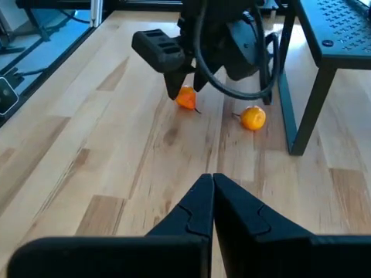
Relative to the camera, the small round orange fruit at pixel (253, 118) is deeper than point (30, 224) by 6.5 centimetres.
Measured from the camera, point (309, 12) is 27.3 centimetres away.
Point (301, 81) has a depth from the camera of 41.3 centimetres.
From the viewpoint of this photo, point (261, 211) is 6.9 centimetres away.
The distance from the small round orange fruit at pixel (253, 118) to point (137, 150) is 15.6 centimetres.
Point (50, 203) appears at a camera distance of 27.5 centimetres.
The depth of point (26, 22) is 278.9 centimetres.
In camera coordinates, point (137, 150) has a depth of 32.3 centimetres.
